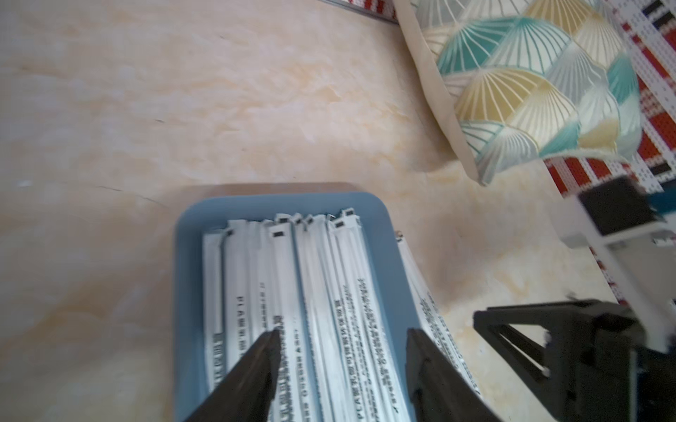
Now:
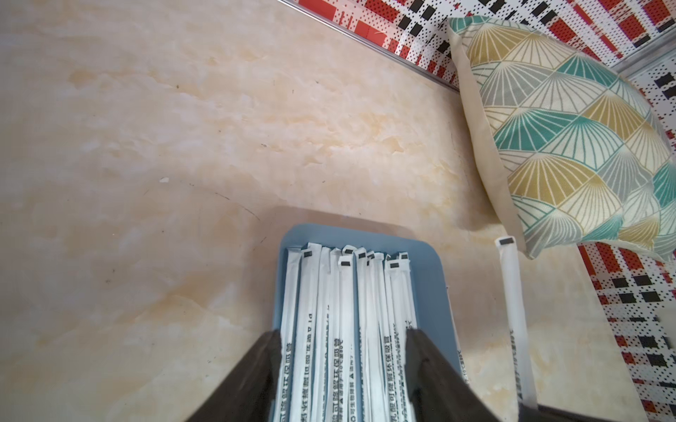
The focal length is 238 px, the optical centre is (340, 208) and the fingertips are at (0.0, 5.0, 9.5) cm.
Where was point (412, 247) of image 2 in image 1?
[357, 201]
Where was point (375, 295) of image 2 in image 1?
[320, 260]
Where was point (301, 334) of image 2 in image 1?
[231, 320]
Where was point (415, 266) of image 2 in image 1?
[365, 220]
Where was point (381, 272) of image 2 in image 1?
[325, 235]
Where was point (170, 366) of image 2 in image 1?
[67, 392]
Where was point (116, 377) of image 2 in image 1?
out of view
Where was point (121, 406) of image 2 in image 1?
out of view
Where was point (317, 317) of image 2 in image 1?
[250, 298]
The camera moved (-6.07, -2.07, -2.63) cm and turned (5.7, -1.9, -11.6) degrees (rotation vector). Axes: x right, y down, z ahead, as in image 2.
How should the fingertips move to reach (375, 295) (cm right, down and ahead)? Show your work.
In image 1: (320, 260)
Lens distortion: small
Corrected for the turn = (320, 260) rotated by (-5.7, 1.9, 11.6) degrees = (315, 281)
Shift in x = 315 - 375 = -60 px
Pixels from centre = 315 - 340 = -25 px
Depth = (focal length × move right - pixels from centre × move ahead) / shift = (238 × (-6.07) - (-25) × (-2.63)) / (-60) = (-1444.66 - 65.75) / (-60) = -1510.41 / (-60) = 25.2 cm
Right of the camera ≈ 3.8 cm
Down from the camera ≈ 8.6 cm
Offset = (right, down, depth) - fingertips = (3.8, 8.6, 25.2) - (0.0, 5.0, 9.5) = (3.8, 3.6, 15.7) cm
Between the fingers? no
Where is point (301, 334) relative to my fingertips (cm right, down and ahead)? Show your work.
In image 1: (231, 320)
Lens distortion: small
Corrected for the turn = (231, 320) rotated by (-5.7, 1.9, 11.6) degrees = (212, 323)
Shift in x = 212 - 301 = -89 px
Pixels from centre = 212 - 340 = -128 px
Depth = (focal length × move right - pixels from centre × move ahead) / shift = (238 × (-6.07) - (-128) × (-2.63)) / (-89) = (-1444.66 - 336.64) / (-89) = -1781.3 / (-89) = 20.0 cm
Right of the camera ≈ -3.3 cm
Down from the camera ≈ 9.9 cm
Offset = (right, down, depth) - fingertips = (-3.3, 9.9, 20.0) - (0.0, 5.0, 9.5) = (-3.3, 4.9, 10.5) cm
Between the fingers? no
